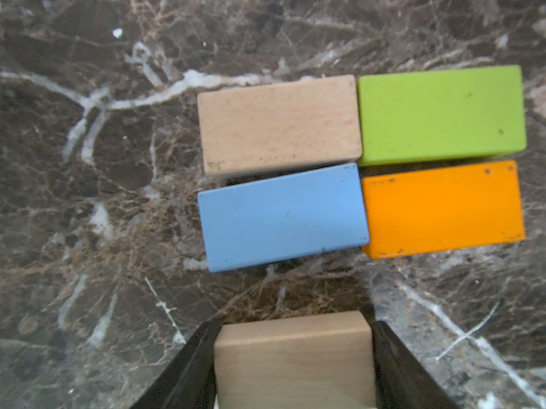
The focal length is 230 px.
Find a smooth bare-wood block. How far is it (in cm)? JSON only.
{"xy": [299, 362], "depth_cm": 8.3}
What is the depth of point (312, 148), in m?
0.085
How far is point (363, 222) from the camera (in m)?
0.084
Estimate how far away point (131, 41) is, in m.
0.100
